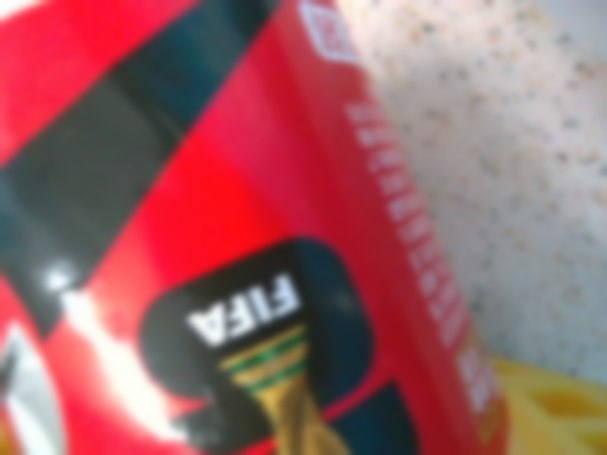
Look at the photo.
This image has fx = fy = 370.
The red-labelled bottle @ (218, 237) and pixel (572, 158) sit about 0.091 metres from each other.
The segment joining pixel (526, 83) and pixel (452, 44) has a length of 0.021 metres.
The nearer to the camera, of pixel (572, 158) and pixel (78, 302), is pixel (78, 302).
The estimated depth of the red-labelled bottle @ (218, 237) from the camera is 0.039 metres.
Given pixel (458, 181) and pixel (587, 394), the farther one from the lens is pixel (458, 181).
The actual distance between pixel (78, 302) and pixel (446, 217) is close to 0.083 metres.
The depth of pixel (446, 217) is 0.095 metres.
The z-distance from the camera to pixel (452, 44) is 0.093 metres.
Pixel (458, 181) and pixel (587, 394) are 0.052 metres apart.
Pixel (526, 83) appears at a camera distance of 0.090 metres.
